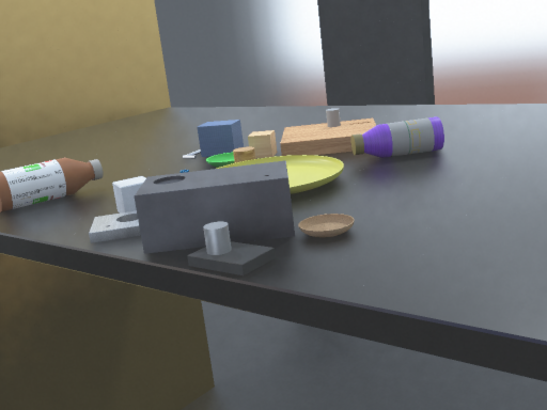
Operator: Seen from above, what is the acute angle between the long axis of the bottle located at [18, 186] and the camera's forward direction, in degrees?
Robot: 57
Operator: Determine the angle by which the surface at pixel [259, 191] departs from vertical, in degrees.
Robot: 0
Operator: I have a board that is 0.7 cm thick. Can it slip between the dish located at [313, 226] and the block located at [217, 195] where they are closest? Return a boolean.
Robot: False
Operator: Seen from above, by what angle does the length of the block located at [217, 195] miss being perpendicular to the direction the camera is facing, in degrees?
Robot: 1
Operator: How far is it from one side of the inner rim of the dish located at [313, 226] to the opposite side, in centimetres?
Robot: 5.5
